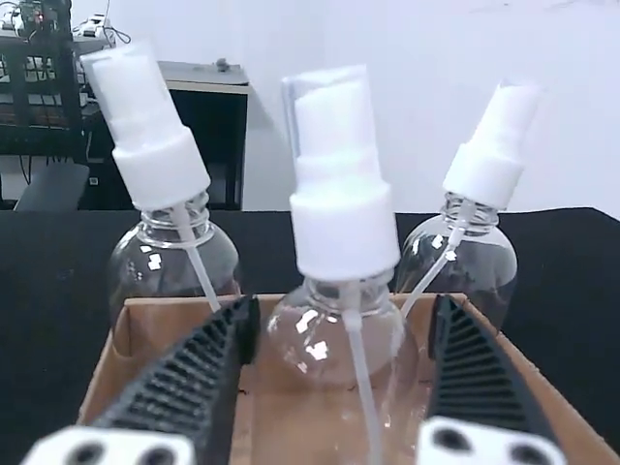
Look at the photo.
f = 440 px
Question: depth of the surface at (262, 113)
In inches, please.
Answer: 69.6 inches

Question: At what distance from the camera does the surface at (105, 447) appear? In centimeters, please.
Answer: 7.3 centimeters

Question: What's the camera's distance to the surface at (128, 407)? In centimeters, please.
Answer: 8.4 centimeters

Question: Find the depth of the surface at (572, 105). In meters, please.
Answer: 0.534 meters

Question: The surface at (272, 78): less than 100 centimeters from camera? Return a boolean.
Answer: False

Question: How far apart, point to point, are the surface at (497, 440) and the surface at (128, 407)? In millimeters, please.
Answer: 67 millimeters

